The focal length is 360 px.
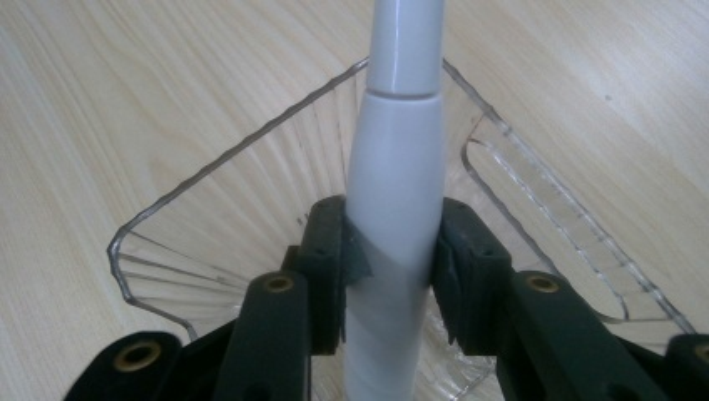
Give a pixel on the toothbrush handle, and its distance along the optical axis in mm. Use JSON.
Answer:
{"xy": [393, 219], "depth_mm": 83}

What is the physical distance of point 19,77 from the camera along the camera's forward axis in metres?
0.220

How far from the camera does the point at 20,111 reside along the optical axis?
0.213 meters

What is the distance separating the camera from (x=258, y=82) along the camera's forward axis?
220 mm

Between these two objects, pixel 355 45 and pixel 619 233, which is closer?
pixel 619 233

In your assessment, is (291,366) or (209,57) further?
(209,57)

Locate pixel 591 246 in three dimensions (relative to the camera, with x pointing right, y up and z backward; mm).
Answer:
(125, -24, -190)

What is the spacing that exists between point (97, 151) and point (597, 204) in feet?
0.920

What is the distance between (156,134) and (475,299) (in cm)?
20.2

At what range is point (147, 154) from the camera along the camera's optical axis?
20.5 cm

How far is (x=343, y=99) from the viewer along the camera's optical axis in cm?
21.6

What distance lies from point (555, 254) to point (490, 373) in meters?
0.069

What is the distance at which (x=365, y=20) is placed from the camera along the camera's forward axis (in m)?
0.234

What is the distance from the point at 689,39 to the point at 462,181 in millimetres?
180

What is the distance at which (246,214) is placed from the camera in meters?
0.194

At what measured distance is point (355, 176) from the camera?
0.084 meters

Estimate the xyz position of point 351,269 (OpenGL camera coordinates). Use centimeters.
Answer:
(0.0, -1.7, -8.9)

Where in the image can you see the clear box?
(208, 219)
